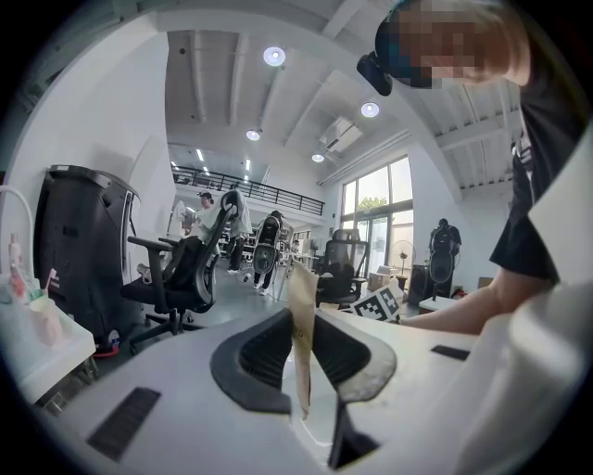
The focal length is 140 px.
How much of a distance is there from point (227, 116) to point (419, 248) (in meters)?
8.07

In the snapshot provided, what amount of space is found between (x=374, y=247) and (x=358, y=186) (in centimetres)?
259.0

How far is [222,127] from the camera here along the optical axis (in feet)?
15.11

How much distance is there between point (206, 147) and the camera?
4789 millimetres

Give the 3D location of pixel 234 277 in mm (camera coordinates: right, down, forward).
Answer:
(-1438, 912, 2958)

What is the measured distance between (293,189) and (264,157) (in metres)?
1.98

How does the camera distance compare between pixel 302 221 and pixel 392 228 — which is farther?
pixel 302 221

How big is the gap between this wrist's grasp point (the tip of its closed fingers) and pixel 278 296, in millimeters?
2142

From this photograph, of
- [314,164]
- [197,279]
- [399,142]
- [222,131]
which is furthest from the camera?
[314,164]

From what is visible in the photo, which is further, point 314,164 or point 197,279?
point 314,164

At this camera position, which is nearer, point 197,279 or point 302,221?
point 197,279

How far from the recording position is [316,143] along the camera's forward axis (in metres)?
5.27

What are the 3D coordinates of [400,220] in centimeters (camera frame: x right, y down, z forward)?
(309.5, -53.0, 364.3)

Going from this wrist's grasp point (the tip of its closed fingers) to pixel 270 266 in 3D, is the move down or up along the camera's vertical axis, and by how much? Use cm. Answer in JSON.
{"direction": "down", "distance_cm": 37.6}

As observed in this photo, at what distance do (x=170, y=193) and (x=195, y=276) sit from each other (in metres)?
3.37

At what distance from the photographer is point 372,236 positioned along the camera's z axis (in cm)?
448.9

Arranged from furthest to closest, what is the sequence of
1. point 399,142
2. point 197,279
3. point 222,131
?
1. point 222,131
2. point 399,142
3. point 197,279

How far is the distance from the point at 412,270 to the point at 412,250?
0.88 meters

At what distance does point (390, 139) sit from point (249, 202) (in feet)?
17.69

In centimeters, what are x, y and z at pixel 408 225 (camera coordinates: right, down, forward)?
(316.5, -34.5, 340.2)

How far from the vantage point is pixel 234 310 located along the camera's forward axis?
4.884 ft

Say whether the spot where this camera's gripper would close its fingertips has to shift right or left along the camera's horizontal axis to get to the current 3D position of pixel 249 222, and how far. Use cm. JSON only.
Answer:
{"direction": "left", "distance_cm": 37.8}

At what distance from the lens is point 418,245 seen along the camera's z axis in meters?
2.90

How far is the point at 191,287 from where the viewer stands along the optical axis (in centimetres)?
70.2

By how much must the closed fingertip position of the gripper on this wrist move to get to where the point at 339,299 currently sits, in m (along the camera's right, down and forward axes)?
(0.345, 0.468, 0.994)

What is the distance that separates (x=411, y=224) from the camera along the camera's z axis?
3299mm

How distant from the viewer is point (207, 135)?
4576 mm
